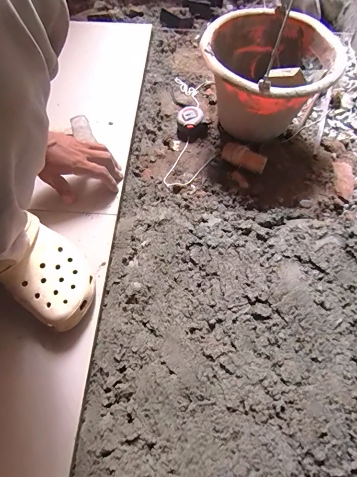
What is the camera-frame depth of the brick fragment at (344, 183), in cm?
60.3
